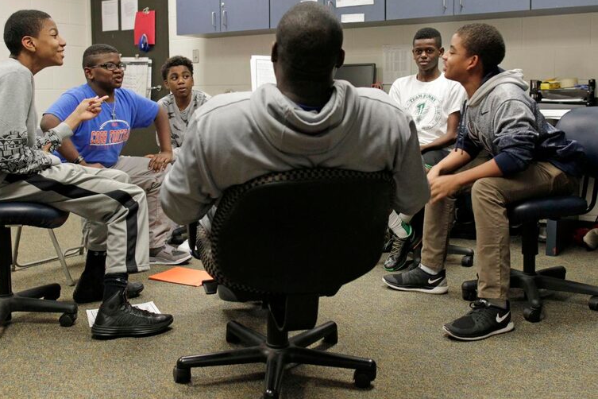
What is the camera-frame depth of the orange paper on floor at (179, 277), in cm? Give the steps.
Edge pixels: (148, 277), (211, 279)
Physical size across the line of sight ≈ 29.6 cm
Apparent size = √((211 - 148)² + (279 - 277)²) = 63 px
Focal length ≈ 610 px
Distance from the camera = focal length · physical size / apparent size = 610 · 29.6 / 63 = 286.6 cm
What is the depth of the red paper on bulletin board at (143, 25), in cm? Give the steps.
Edge pixels: (151, 9), (150, 45)
Physical size across the line of sight ≈ 30.9 cm
Apparent size = √((151 - 150)² + (45 - 9)²) = 36 px
Distance from the camera = focal length · physical size / apparent size = 610 · 30.9 / 36 = 523.6 cm
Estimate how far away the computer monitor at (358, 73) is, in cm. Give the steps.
Edge pixels: (334, 75), (376, 75)
Physical size across the line of sight ≈ 29.1 cm
Apparent size = 376 - 334 = 42 px
Distance from the camera = focal length · physical size / apparent size = 610 · 29.1 / 42 = 422.6 cm
